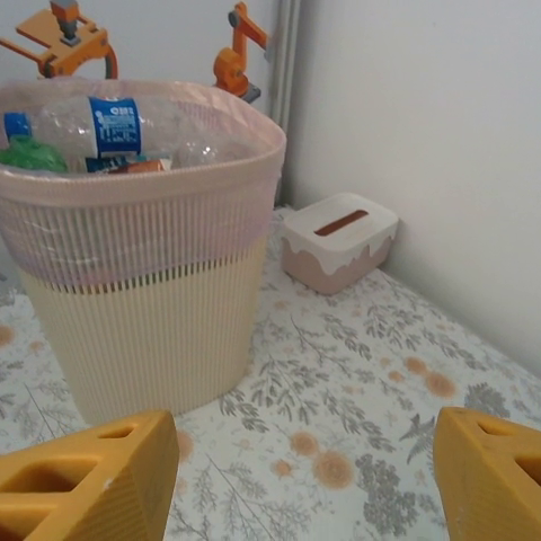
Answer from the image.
Which of the bin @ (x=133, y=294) and the blue-labelled bottle is closer to the fingertips? Tell me briefly. Closer one's the bin.
